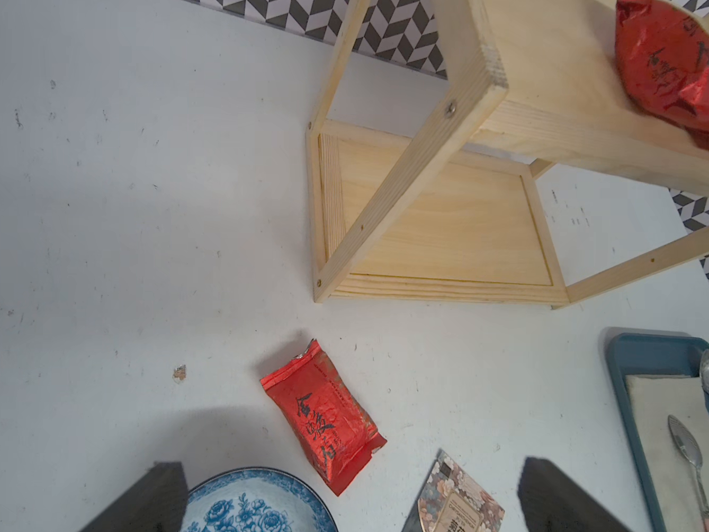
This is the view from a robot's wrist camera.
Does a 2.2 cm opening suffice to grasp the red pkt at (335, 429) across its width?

Nope.

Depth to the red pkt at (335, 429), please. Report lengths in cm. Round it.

27

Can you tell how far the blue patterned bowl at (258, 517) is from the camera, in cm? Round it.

25

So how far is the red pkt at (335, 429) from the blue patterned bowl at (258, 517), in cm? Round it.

8

